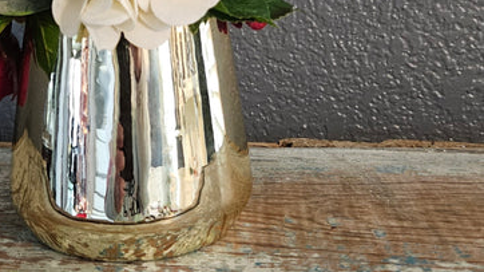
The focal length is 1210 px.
### What distance is the gold ceramic vase near (133,149) from the camera at?
72.0 cm.

### Of the spot at pixel (353,2) and the spot at pixel (292,229), which sits deeper in the scene?
The spot at pixel (353,2).

### How far does the camera sit from the spot at pixel (471,101)?
99.9 cm.

### Tell me the distance between the gold ceramic vase near (133,149) and the spot at pixel (353,2).
33.9 cm.

### Find the distance between the spot at pixel (354,169) and the camera.
90.4 cm.

